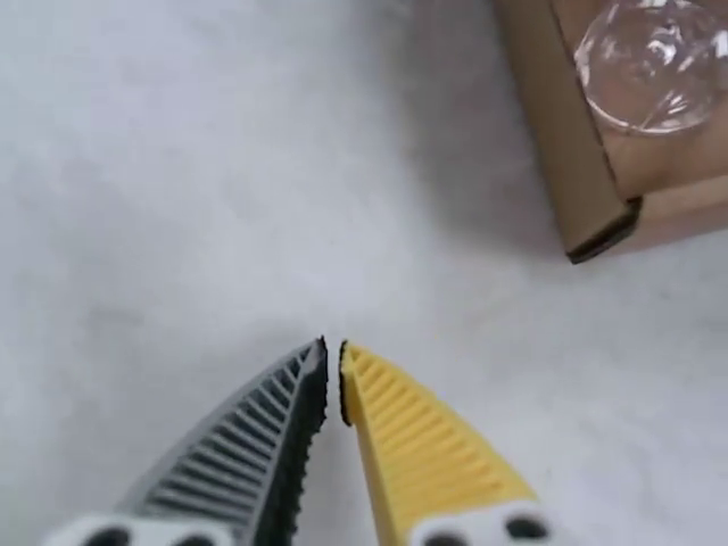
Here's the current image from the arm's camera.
| depth reading for pixel (443,360) (metres) | 0.139 |
| depth reading for pixel (360,383) (metres) | 0.115 |
| depth reading for pixel (61,382) (metres) | 0.159 |
